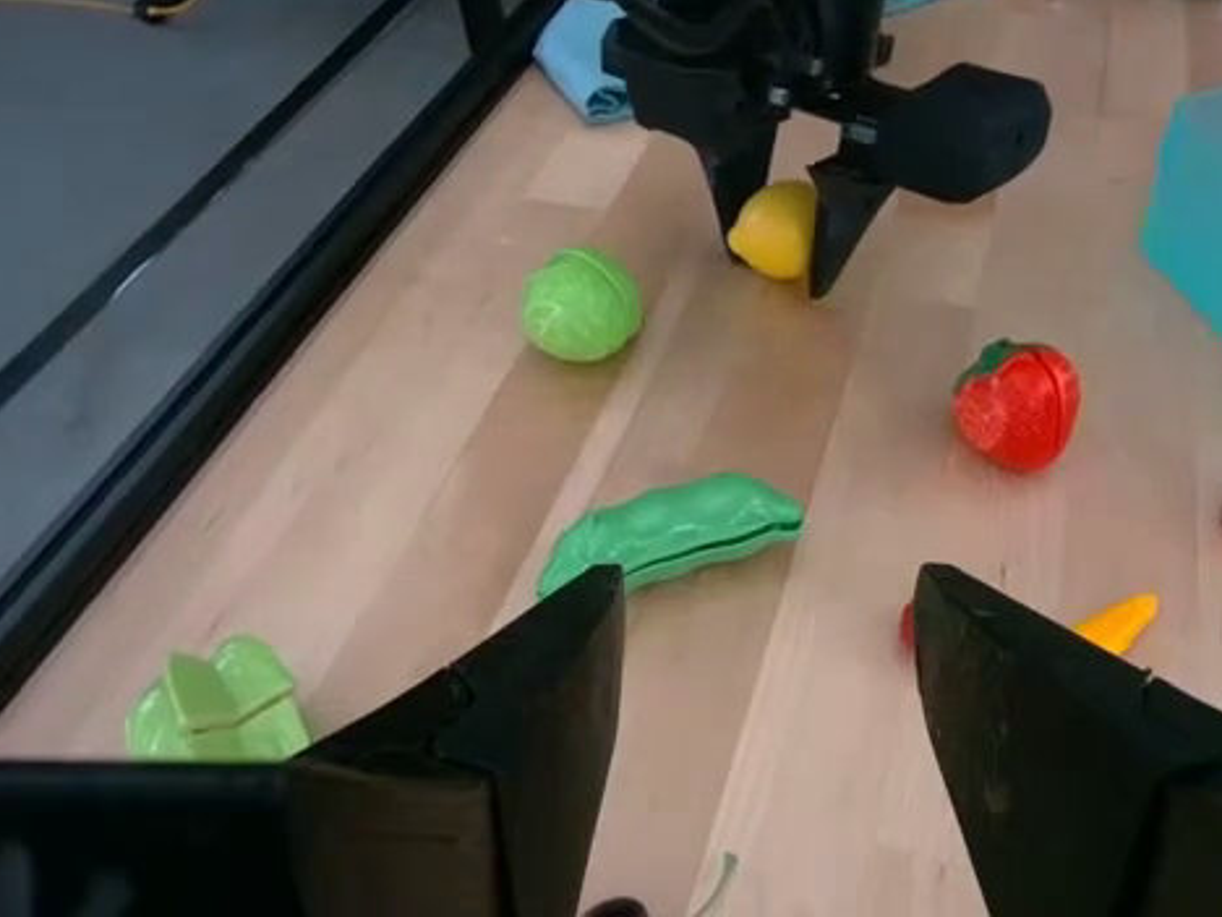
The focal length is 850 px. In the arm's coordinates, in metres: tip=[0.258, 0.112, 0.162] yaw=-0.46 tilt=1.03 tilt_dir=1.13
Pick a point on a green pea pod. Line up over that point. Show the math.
Green pea pod: at (669, 531)
Where the gripper would land: (755, 897)
Gap right in the picture ≈ -0.026 m
Gap up in the picture ≈ 0.108 m
Picture right, in the arm's axes = (cos(yaw), sin(yaw)) = (cos(-0.46), sin(-0.46)) = (0.896, -0.444)
Picture up, in the arm's axes = (-sin(yaw), cos(yaw)) = (0.444, 0.896)
Move = gap right * picture right + gap up * picture up = -0.026 * (0.896, -0.444) + 0.108 * (0.444, 0.896) = (0.025, 0.108) m
New position = tip + move = (0.258, 0.112) + (0.025, 0.108) = (0.283, 0.220) m
Distance to move = sqrt(0.025^2 + 0.108^2) = 0.111 m
Lined up before moving (within 0.02 m)? 0.111 >= 0.02, so no
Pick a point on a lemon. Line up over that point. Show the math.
Lemon: at (768, 228)
Where the gripper would land: (755, 897)
Gap right in the picture ≈ 0.016 m
Gap up in the picture ≈ 0.256 m
Picture right, in the arm's axes = (cos(yaw), sin(yaw)) = (cos(-0.46), sin(-0.46)) = (0.896, -0.444)
Picture up, in the arm's axes = (-sin(yaw), cos(yaw)) = (0.444, 0.896)
Move = gap right * picture right + gap up * picture up = 0.016 * (0.896, -0.444) + 0.256 * (0.444, 0.896) = (0.128, 0.222) m
New position = tip + move = (0.258, 0.112) + (0.128, 0.222) = (0.386, 0.334) m
Distance to move = sqrt(0.128^2 + 0.222^2) = 0.256 m
Lined up before moving (within 0.02 m)? 0.256 >= 0.02, so no
